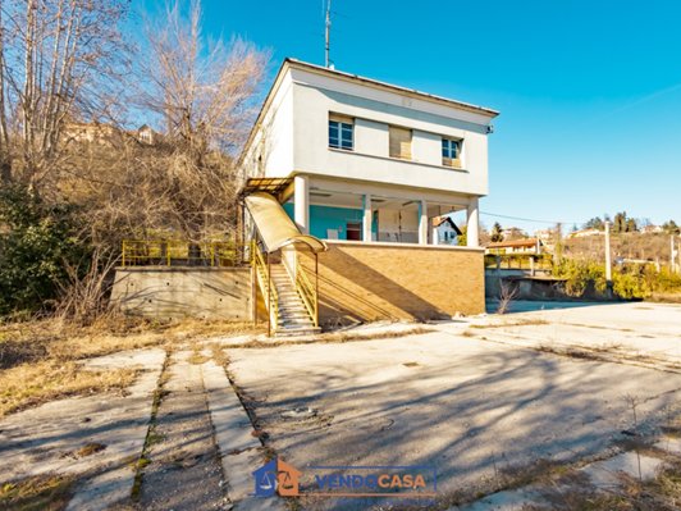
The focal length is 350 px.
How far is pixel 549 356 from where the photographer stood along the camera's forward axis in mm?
7539

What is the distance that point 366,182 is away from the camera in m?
13.7

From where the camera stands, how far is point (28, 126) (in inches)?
541

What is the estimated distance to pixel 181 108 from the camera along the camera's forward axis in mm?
16148

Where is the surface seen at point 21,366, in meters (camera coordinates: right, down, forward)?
(-5.80, 2.02, 6.37)

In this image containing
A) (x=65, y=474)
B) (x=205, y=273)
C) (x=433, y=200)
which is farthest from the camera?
(x=433, y=200)

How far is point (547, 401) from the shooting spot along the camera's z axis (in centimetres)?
481

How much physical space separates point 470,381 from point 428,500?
138 inches

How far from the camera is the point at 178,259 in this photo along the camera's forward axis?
14854 mm

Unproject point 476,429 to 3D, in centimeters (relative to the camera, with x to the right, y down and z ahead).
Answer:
(151, 192, 386)

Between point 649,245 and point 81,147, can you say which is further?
point 649,245

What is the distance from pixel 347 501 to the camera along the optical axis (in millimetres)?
2589

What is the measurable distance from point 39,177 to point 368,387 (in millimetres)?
14612

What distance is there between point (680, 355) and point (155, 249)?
16.2 meters

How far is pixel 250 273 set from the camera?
13.2 meters

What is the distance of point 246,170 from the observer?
1886 cm

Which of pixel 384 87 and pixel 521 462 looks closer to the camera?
pixel 521 462

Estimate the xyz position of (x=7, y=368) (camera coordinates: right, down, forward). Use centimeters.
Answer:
(-603, 203, 635)

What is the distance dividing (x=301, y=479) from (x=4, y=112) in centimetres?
1760

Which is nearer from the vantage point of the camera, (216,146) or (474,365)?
(474,365)

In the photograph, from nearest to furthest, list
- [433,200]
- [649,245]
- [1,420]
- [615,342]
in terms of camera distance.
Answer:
1. [1,420]
2. [615,342]
3. [433,200]
4. [649,245]

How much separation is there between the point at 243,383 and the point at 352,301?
715 cm

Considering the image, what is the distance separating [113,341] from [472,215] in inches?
558
